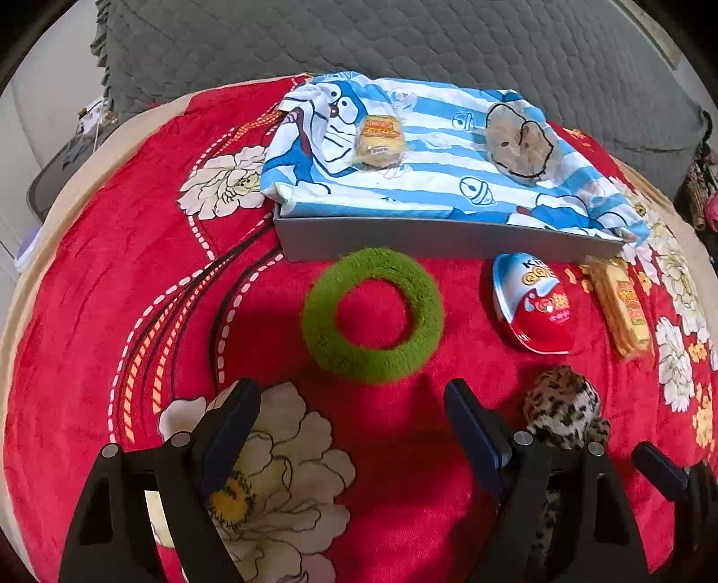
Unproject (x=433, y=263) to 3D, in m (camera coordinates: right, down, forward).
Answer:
(0.051, -0.029, 0.175)

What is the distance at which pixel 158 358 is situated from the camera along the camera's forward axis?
121 millimetres

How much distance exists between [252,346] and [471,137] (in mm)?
324

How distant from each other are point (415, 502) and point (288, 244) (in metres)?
0.157

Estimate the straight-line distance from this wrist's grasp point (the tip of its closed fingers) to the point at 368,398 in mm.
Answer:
13

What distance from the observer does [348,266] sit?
154 millimetres

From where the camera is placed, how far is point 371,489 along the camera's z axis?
4.39 inches

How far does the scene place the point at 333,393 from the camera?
0.438 ft

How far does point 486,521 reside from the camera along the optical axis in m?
0.100

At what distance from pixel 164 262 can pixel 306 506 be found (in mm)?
165

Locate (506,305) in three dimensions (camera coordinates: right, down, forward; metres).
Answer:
(0.089, -0.001, 0.145)

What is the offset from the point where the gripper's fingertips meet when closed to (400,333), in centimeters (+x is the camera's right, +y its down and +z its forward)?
(2.6, -2.0, 2.1)

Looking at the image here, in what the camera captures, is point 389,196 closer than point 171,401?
No

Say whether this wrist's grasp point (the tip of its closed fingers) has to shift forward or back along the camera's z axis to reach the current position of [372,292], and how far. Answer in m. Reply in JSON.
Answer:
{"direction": "forward", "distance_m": 0.033}

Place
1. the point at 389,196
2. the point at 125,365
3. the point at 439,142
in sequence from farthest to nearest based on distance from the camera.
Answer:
the point at 439,142 > the point at 389,196 > the point at 125,365

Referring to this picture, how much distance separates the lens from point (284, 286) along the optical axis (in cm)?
15.8

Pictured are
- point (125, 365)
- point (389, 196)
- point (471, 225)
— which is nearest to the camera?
point (125, 365)

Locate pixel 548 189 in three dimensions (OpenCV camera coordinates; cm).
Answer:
(21.1, -12.8, 22.8)

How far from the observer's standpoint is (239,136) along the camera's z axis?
22.0 cm

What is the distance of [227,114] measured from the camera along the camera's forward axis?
0.866 feet

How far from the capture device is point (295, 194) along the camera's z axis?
5.20 inches

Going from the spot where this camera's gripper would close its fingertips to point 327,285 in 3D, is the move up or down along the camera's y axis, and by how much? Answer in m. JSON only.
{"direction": "up", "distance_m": 0.046}

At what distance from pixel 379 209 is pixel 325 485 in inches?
5.66

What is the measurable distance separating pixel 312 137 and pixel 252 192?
0.233ft

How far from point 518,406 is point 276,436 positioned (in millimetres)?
130

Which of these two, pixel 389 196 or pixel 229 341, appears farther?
pixel 389 196
